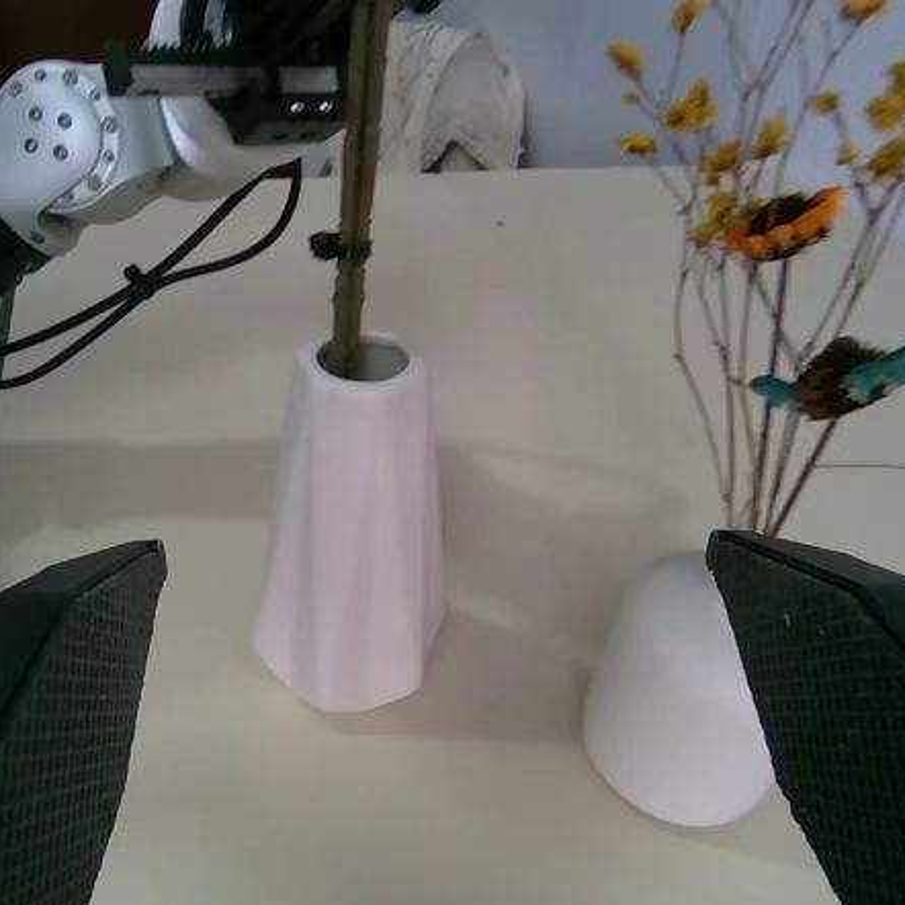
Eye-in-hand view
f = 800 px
Is the shorter rounded white vase seen at [670, 725] to the left or right of the tall vase seen at [353, 609] in the image?
right
Can you confirm whether the tall vase seen at [353, 609] is narrower than 9 centimetres? Yes or no?
yes
